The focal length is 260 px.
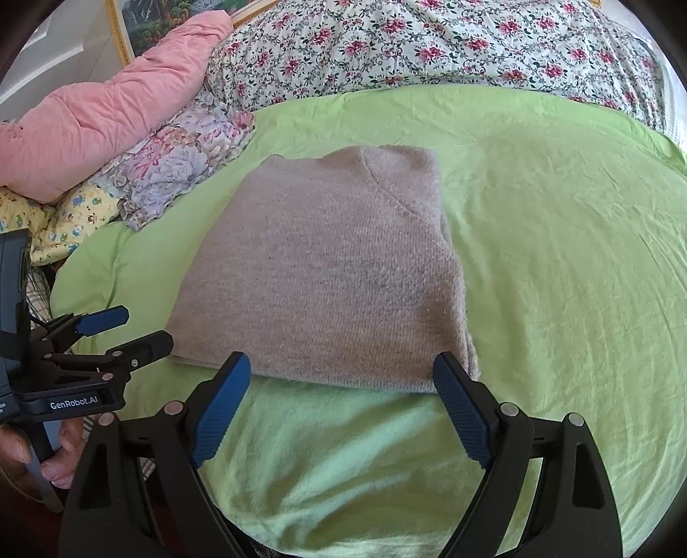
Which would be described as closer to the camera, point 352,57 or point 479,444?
point 479,444

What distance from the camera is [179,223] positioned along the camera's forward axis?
0.42 meters

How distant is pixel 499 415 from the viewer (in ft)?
0.22

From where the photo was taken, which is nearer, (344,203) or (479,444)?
(479,444)

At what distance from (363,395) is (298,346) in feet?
0.16

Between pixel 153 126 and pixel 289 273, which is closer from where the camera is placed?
pixel 289 273

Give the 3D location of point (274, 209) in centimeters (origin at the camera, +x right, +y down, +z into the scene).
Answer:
(-5.8, -6.5, 21.9)

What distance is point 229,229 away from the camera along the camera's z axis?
220 mm

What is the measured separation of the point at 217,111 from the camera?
0.60 meters

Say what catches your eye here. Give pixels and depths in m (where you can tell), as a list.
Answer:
- floral cover (429, 47)
- green sheet (557, 257): 0.157 m
- sweater (326, 274): 0.166 m

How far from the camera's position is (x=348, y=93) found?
51.0 centimetres

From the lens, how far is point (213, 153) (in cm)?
58.2

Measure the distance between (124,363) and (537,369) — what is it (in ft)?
0.72

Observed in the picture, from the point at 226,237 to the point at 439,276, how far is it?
17.5cm

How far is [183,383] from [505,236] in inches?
12.01

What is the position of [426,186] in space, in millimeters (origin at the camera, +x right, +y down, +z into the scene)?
(72, -83, 207)

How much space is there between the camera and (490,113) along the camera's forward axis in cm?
37.9

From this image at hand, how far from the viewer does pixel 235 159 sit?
59.3cm
